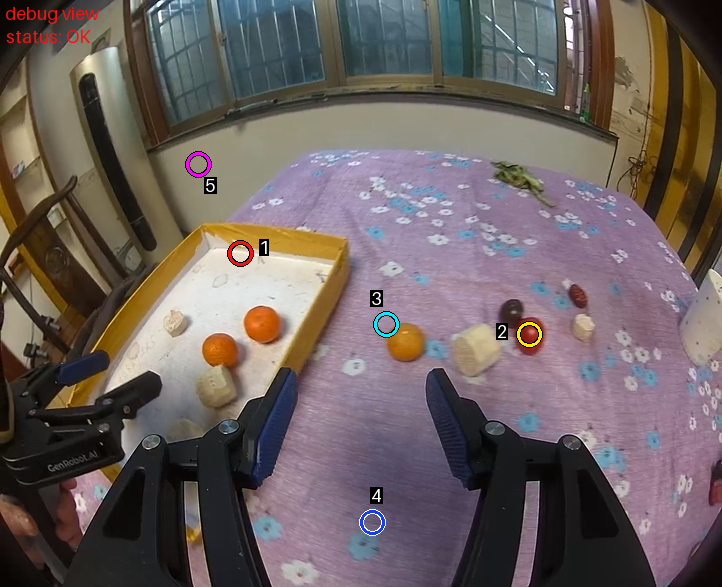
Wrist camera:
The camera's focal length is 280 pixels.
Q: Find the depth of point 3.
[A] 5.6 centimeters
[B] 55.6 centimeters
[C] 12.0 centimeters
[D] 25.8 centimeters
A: D
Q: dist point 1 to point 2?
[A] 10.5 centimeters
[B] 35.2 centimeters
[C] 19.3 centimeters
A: B
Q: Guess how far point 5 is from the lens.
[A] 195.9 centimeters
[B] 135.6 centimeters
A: B
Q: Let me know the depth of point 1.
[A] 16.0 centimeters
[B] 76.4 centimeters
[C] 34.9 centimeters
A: C
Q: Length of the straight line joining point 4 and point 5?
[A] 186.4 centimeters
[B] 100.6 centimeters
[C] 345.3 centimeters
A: A
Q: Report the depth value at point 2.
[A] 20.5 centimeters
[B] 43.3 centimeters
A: A
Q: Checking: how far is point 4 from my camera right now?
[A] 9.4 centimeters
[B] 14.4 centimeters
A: B
